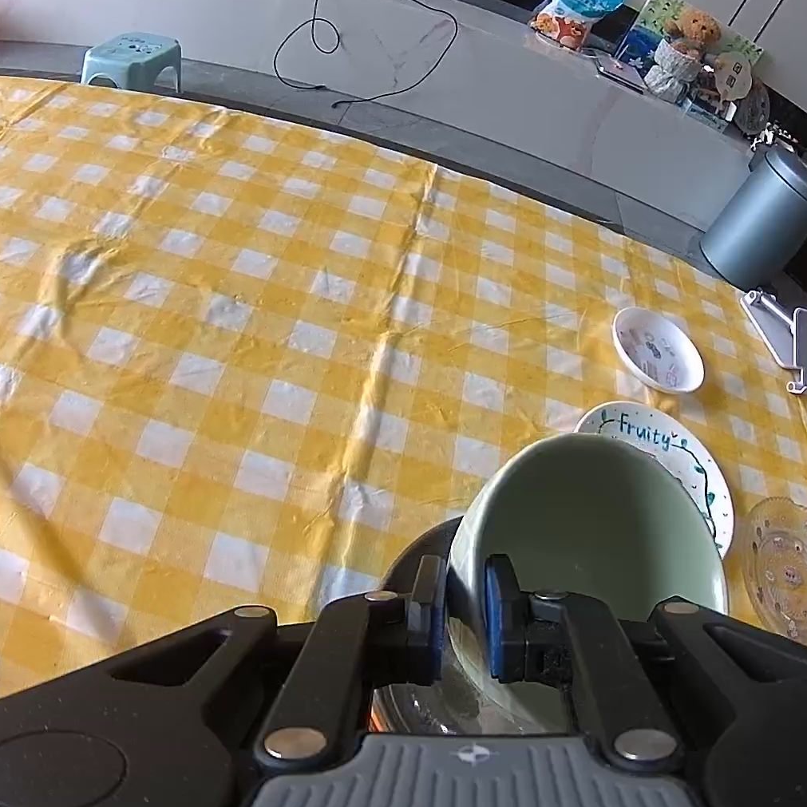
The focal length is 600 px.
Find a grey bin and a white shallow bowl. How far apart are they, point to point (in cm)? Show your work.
Grey bin: pixel (786, 199), depth ~ 131.3 cm
White shallow bowl: pixel (653, 347), depth ~ 51.4 cm
Offset in the image plane ~ 83.9 cm
Depth offset = 131.3 - 51.4 = 79.9 cm
Distance = sqrt(offset in the image plane**2 + depth offset**2) = sqrt(83.9**2 + 79.9**2) = 115.9 cm
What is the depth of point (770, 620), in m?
0.385
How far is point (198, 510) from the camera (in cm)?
29.2
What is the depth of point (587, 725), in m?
0.066
